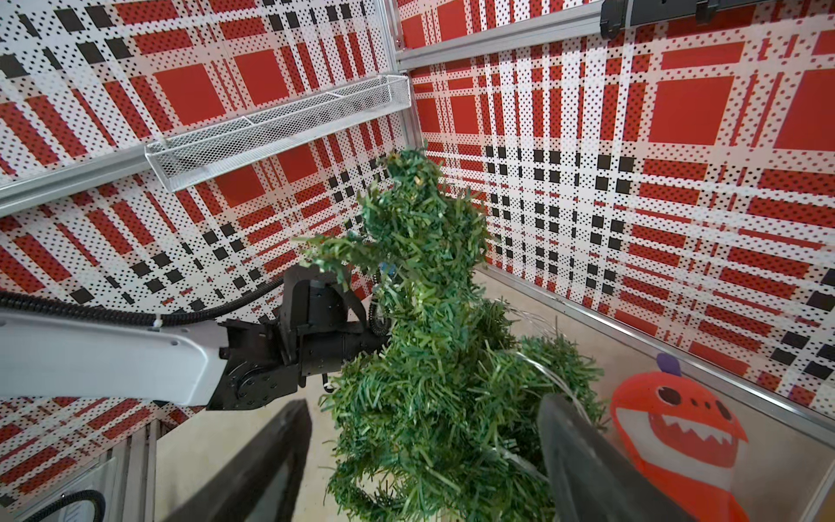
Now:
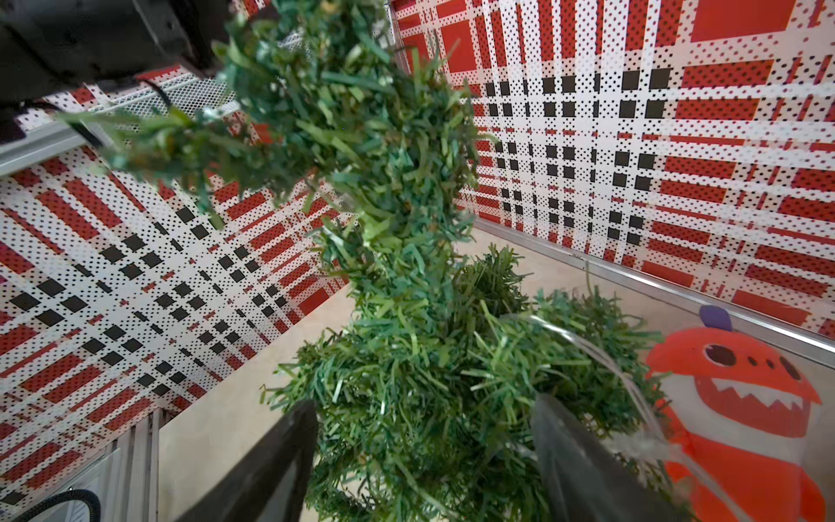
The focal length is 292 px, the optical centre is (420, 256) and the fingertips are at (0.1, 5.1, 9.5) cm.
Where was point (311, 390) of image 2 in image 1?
[355, 397]
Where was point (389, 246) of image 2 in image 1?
[432, 302]
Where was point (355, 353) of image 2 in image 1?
[392, 371]
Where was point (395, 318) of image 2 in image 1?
[428, 348]
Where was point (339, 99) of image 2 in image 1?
[417, 223]
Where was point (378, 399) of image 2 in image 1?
[404, 407]
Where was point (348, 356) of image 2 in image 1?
[387, 373]
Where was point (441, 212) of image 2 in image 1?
[465, 284]
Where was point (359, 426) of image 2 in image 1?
[384, 430]
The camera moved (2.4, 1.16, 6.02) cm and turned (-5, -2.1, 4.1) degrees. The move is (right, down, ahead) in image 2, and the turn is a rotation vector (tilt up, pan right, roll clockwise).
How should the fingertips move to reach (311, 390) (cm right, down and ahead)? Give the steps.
In image 1: (355, 397)
Lens distortion: small
Corrected for the turn = (355, 397) rotated by (5, 2.1, -4.1) degrees = (377, 370)
Parallax in x = 377 − 311 = 66 px
Pixels from centre = 377 − 420 = -43 px
Depth = (focal length × move right − pixels from centre × move ahead) / parallax = (292 × 2.4 − (-43) × 6.02) / 66 = (700.8 − (-258.86)) / 66 = 959.66 / 66 = 14.5 cm
Right of the camera ≈ -5.4 cm
Down from the camera ≈ 6.2 cm
From the fingertips = (right, down, depth) − fingertips = (-5.4, 6.2, 14.5) − (0.1, 5.1, 9.5) = (-5.5, 1.1, 5.0) cm
Between the fingers? no
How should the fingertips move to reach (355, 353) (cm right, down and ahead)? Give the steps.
In image 1: (392, 371)
Lens distortion: small
Corrected for the turn = (392, 371) rotated by (5, 2.1, -4.1) degrees = (411, 344)
Parallax in x = 411 − 355 = 56 px
Pixels from centre = 411 − 420 = -9 px
Depth = (focal length × move right − pixels from centre × move ahead) / parallax = (292 × 2.4 − (-9) × 6.02) / 56 = (700.8 − (-54.18)) / 56 = 754.98 / 56 = 13.5 cm
Right of the camera ≈ -3.0 cm
Down from the camera ≈ 4.1 cm
From the fingertips = (right, down, depth) − fingertips = (-3.0, 4.1, 13.5) − (0.1, 5.1, 9.5) = (-3.1, -1.0, 4.0) cm
Between the fingers? no
